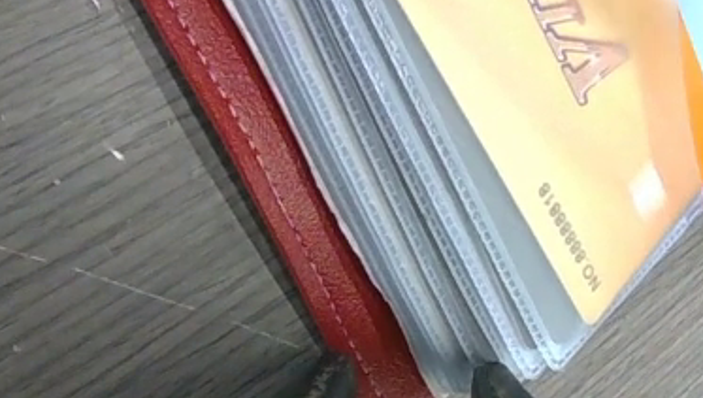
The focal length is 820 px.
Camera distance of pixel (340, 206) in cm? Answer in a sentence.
Its depth is about 13.9 cm.
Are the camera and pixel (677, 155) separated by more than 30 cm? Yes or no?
no
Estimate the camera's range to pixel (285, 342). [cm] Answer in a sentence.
I'd estimate 14.5 cm.
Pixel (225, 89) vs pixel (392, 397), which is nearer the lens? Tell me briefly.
Pixel (225, 89), it seems.
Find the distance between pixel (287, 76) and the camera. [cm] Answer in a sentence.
It's 13.1 cm away.
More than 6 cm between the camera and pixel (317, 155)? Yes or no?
yes
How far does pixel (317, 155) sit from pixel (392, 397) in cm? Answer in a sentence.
It's about 4.9 cm.
